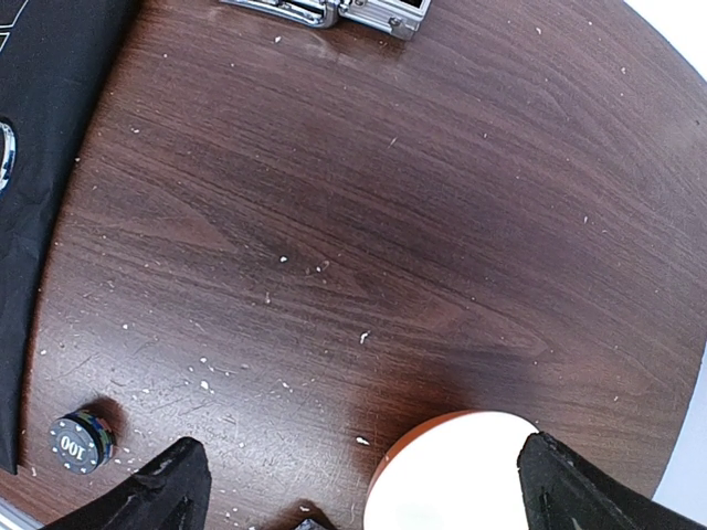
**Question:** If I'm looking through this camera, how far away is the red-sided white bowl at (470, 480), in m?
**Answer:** Approximately 0.177 metres

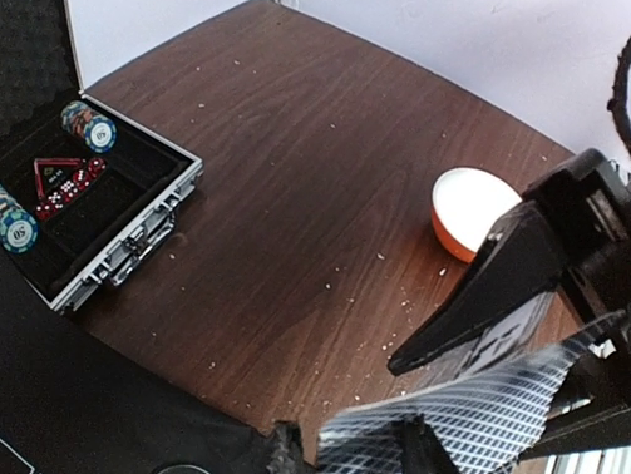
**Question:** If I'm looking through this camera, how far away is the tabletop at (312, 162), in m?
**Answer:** Approximately 0.485 metres

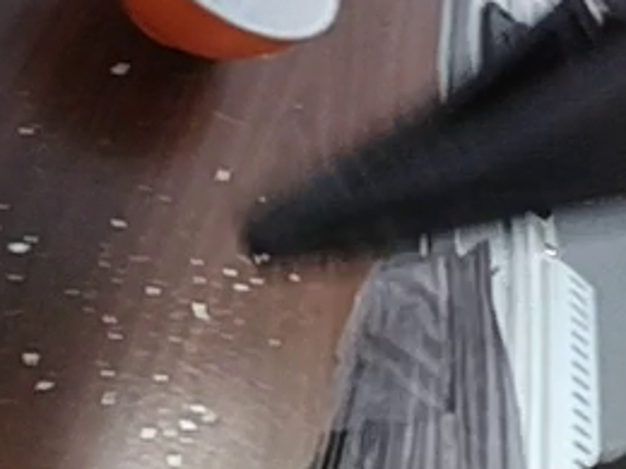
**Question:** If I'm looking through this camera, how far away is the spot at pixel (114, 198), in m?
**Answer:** Approximately 0.306 metres

